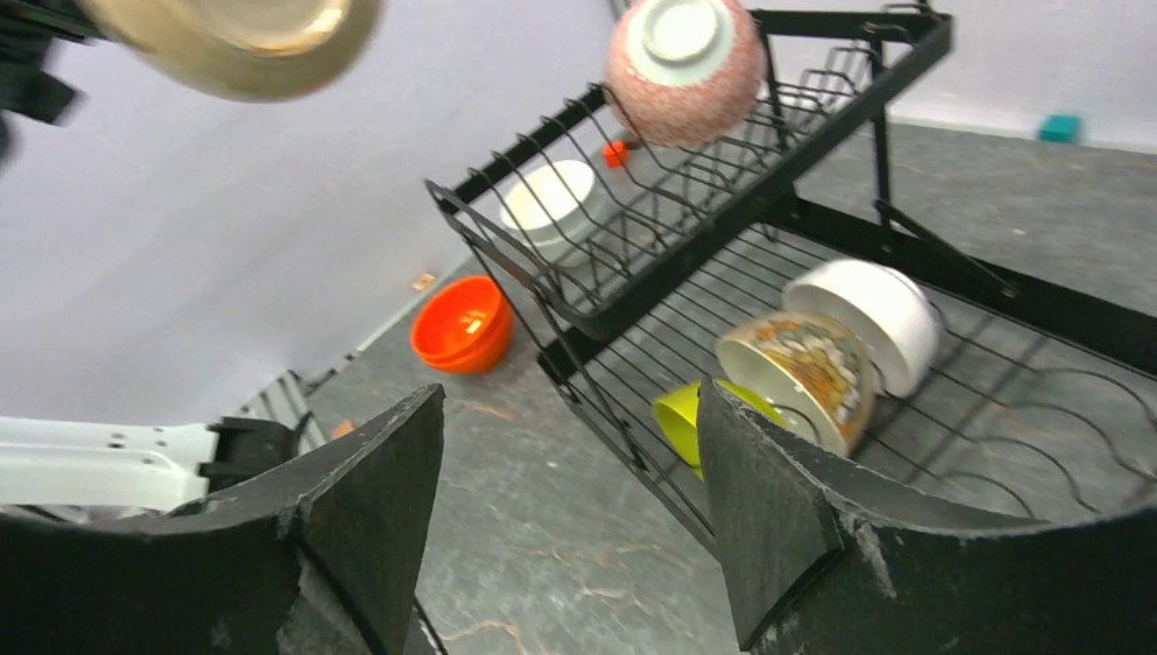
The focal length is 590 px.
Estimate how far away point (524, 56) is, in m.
0.852
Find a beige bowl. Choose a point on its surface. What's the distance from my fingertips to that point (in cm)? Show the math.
Where the fingertips would meet: at (569, 396), depth ≈ 15.0 cm
Beige bowl: at (793, 355), depth ≈ 36.6 cm
Ahead = object depth - fingertip depth = 36.6 - 15.0 = 21.6 cm
Right of the fingertips ≈ 13.7 cm
Down from the fingertips ≈ -0.1 cm
Total distance = √(ahead² + right² + down²) = √(21.6² + 13.7² + (-0.1)²) = 25.6 cm
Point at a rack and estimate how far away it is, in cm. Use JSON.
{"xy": [1018, 435], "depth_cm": 39.4}
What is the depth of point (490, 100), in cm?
84.8
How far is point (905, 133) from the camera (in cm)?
64.2
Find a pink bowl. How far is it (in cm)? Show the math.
Position in the image: (685, 57)
Edges: (606, 73), (764, 73)
Size in the image = 764 - 606 = 158 px
Physical size ≈ 10.7 cm
Distance = focal length · physical size / size in the image = 590 · 10.7 / 158 = 40.0 cm
